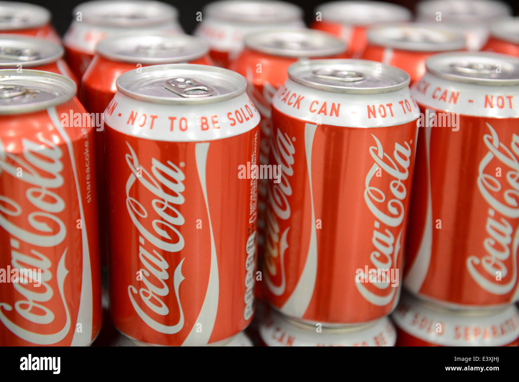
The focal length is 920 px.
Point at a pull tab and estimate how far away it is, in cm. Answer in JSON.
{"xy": [337, 74], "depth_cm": 41.8}
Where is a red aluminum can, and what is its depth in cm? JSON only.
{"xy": [181, 205], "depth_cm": 36.4}
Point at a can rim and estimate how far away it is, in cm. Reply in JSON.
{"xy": [181, 100], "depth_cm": 35.7}
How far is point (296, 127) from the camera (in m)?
0.393
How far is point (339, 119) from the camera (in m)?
0.382
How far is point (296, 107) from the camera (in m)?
0.394
